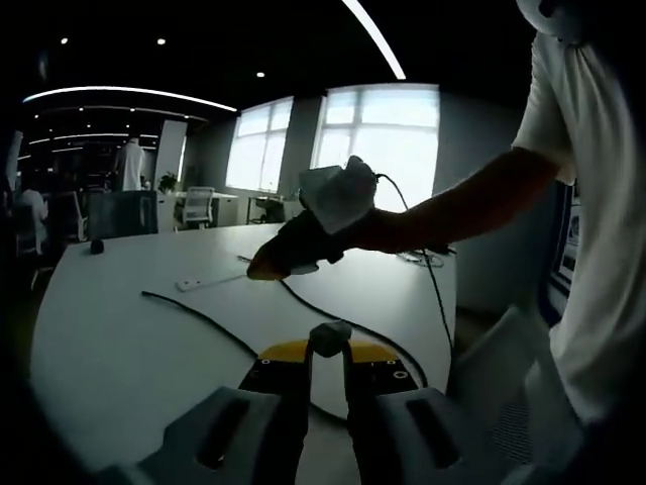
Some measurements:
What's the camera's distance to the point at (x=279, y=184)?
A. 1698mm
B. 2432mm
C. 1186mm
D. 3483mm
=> D.
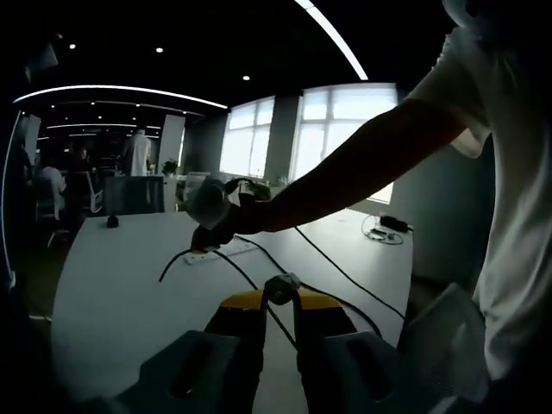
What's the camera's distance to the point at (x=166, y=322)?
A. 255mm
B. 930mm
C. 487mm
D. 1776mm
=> A.
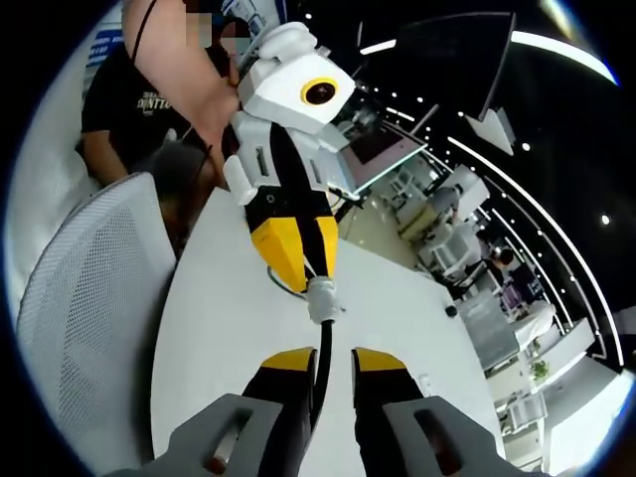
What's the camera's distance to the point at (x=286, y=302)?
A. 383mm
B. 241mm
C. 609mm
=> A.
